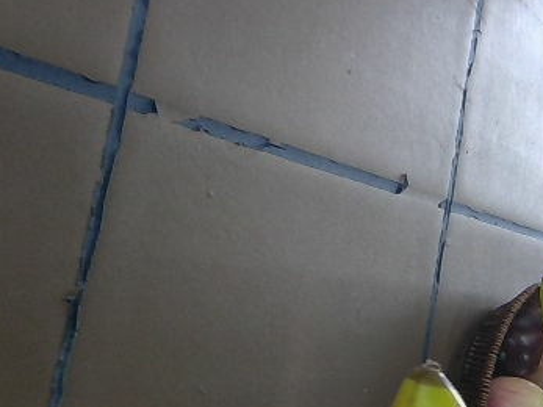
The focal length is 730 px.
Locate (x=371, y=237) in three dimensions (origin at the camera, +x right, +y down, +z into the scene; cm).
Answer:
(8.2, 2.8, 59.7)

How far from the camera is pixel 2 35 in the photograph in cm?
34.2

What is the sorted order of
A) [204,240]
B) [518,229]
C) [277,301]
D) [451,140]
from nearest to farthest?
[204,240] < [277,301] < [451,140] < [518,229]

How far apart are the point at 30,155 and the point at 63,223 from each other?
0.130 feet

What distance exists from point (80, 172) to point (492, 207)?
0.51 m

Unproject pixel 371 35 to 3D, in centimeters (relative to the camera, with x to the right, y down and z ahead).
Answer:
(7.9, -13.3, 57.0)

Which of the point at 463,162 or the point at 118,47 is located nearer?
the point at 118,47

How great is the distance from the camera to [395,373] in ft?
2.12

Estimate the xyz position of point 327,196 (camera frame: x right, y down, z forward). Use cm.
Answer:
(4.2, -0.5, 54.5)

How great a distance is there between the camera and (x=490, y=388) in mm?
723

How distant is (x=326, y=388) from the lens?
56.7 centimetres

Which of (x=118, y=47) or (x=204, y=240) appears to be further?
(x=204, y=240)

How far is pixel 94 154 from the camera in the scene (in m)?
0.39

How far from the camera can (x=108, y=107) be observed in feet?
1.28

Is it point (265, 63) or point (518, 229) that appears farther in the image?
point (518, 229)

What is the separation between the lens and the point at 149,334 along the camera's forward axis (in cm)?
42.8

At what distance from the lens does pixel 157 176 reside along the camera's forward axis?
0.42 metres

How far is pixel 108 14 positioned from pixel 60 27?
31mm

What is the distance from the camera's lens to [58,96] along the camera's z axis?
36.7 centimetres

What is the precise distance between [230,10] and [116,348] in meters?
0.21

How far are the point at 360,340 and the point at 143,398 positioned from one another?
22.3 cm

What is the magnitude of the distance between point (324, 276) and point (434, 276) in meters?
0.17

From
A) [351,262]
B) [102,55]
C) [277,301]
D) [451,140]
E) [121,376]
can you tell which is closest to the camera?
[102,55]
